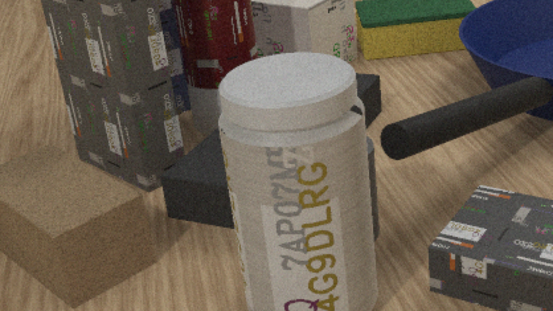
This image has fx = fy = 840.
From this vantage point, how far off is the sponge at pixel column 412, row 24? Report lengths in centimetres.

76.2

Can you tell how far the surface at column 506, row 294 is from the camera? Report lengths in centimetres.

43.3

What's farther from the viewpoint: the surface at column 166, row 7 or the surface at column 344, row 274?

surface at column 166, row 7

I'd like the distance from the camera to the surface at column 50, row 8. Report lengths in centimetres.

59.5

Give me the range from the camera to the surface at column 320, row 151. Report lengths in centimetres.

38.4

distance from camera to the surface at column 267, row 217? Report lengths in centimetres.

40.1

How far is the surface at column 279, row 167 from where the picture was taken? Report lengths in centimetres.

38.5

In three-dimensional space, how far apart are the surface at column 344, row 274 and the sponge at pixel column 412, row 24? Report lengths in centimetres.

39.7

